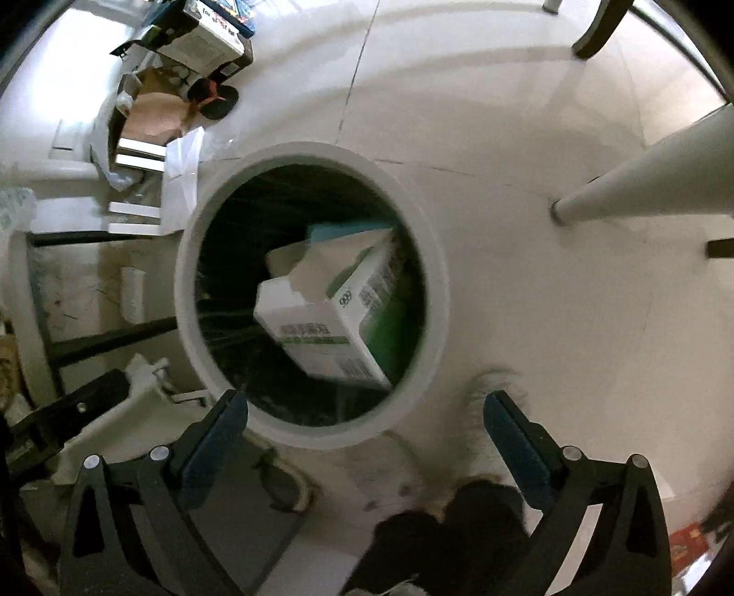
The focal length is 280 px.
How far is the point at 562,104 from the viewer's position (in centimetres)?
27.2

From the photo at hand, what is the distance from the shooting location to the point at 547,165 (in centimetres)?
29.9

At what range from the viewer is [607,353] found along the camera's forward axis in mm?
305

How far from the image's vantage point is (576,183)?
29.3cm
